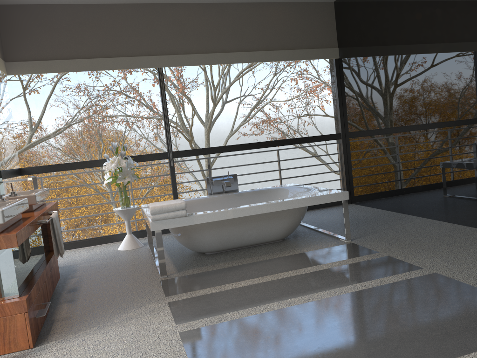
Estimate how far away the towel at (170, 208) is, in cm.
372.9
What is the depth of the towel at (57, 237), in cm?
343.4
